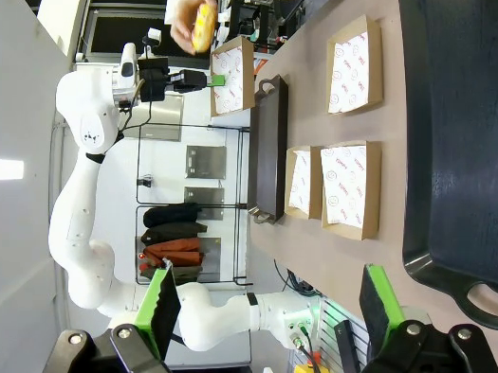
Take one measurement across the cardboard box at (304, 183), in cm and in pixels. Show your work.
Actual size ≈ 15.3 cm
Opposite edges: (304, 146), (304, 219)
Apparent size = 219 - 146 = 73 px
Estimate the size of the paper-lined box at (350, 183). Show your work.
Actual size ≈ 15.0 cm
Opposite edges: (350, 142), (350, 238)
Apparent size = 238 - 142 = 96 px
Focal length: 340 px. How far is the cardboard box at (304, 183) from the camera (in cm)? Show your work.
Depth = focal length · actual size / apparent size = 340 · 15.3 / 73 = 71.3 cm
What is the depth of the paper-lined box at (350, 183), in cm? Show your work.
Depth = focal length · actual size / apparent size = 340 · 15.0 / 96 = 53.1 cm
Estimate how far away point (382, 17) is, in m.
0.468
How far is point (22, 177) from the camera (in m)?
2.627
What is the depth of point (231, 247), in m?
4.301
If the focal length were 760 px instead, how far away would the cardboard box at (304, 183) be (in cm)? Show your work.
Depth = focal length · actual size / apparent size = 760 · 15.3 / 73 = 159.3 cm
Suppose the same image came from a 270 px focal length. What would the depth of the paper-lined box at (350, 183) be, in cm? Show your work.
Depth = focal length · actual size / apparent size = 270 · 15.0 / 96 = 42.2 cm
